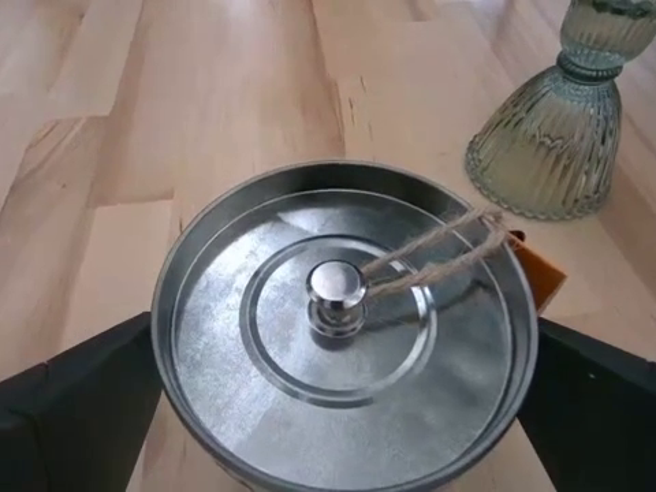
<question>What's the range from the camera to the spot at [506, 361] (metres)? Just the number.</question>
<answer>0.089</answer>
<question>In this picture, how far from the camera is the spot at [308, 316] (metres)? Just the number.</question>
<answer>0.093</answer>
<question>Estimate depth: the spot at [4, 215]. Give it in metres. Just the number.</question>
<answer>0.219</answer>
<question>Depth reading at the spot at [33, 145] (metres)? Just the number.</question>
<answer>0.251</answer>
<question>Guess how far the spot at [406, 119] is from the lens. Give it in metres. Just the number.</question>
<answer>0.265</answer>
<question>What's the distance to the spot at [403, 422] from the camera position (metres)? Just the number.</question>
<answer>0.082</answer>
